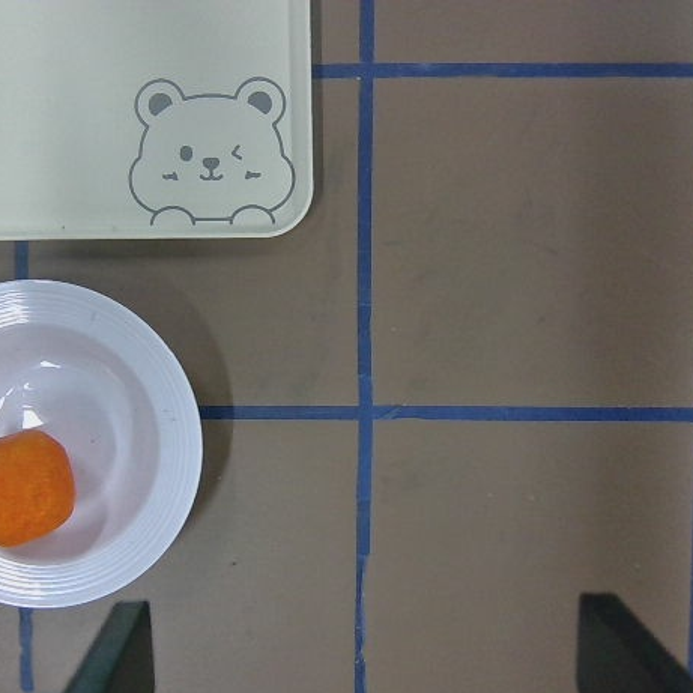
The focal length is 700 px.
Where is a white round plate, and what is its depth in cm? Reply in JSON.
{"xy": [50, 357], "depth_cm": 49.1}
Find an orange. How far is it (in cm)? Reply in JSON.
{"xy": [12, 480], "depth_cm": 44.1}
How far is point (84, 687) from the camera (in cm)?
11.4
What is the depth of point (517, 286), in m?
0.494
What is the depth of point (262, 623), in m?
0.508
